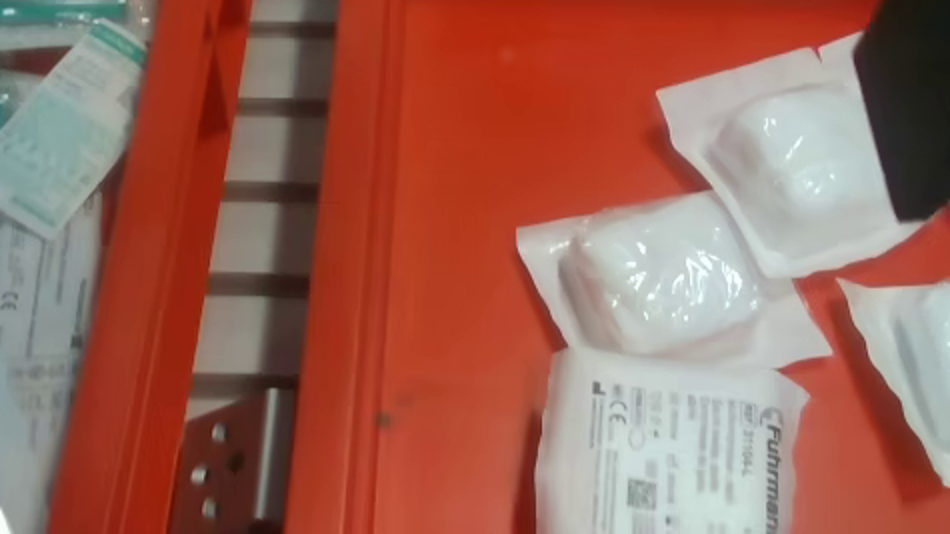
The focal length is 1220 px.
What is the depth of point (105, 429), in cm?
31.9
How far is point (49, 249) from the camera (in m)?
0.419
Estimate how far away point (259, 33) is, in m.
0.486
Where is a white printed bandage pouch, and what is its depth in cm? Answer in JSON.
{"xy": [667, 457], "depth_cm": 35.9}
